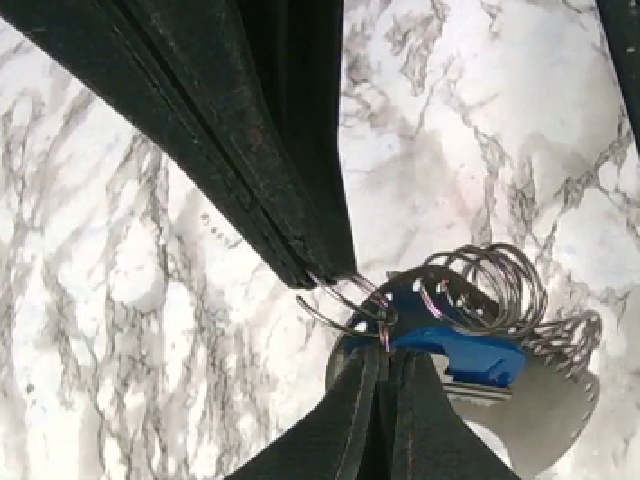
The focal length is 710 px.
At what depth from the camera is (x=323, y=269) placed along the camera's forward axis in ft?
0.48

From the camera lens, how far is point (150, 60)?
12.0 cm

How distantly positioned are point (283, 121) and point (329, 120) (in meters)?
0.02

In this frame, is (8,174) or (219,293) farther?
(8,174)

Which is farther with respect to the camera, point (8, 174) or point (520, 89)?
point (8, 174)

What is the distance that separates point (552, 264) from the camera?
0.34m

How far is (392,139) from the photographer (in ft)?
1.41

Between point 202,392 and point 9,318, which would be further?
point 9,318

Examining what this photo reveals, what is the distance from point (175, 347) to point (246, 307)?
2.12 inches

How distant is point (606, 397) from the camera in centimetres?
29.4

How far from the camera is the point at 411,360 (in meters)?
0.13

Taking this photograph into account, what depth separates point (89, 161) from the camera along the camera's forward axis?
1.943 feet

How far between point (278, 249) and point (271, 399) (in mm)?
264

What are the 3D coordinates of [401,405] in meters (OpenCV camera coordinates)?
(0.013, 0.025, 0.108)

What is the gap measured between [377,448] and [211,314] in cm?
35.6

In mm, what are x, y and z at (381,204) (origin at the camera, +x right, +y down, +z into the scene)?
(36, -20, 412)

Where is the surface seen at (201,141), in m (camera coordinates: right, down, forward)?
(-0.020, -0.017, 0.129)

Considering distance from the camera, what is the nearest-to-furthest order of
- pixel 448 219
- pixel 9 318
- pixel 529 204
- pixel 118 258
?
pixel 529 204 → pixel 448 219 → pixel 118 258 → pixel 9 318

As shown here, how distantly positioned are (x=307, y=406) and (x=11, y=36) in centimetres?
56.9

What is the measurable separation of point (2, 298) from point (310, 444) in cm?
53.2

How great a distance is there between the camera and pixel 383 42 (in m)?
0.47

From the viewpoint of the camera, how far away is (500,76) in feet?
1.34

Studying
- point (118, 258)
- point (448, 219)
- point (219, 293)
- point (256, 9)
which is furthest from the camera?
point (118, 258)
